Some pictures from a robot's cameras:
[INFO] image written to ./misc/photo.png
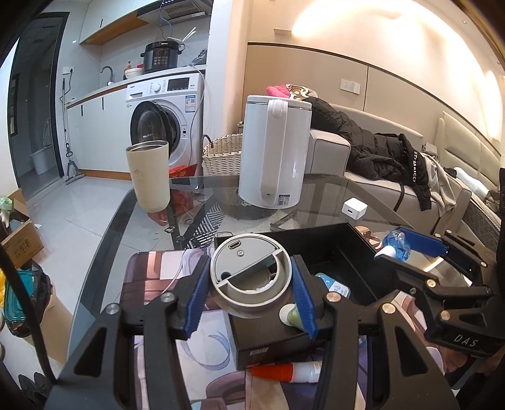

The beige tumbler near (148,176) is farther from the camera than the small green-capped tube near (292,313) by one hundred twenty-eight millimetres.
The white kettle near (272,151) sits two hundred eighty-four millimetres from the camera.
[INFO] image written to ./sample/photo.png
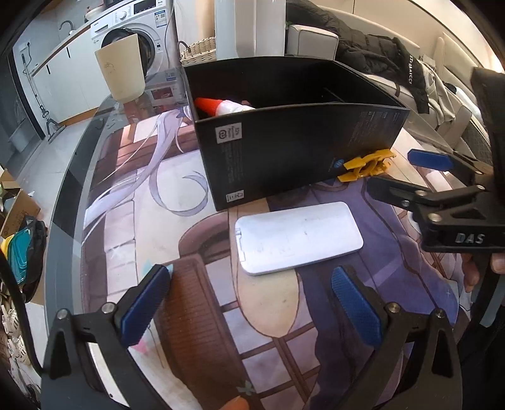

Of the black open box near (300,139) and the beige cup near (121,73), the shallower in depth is the black open box.
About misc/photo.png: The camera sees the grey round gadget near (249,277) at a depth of one hundred nine millimetres.
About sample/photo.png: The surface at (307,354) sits eighty-five millimetres from the camera.
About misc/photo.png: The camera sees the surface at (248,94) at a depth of one thousand three hundred eighty-eight millimetres.
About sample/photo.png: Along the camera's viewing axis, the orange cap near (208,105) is one hundred fifty millimetres out.
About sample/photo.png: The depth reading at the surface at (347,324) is ninety-four millimetres.
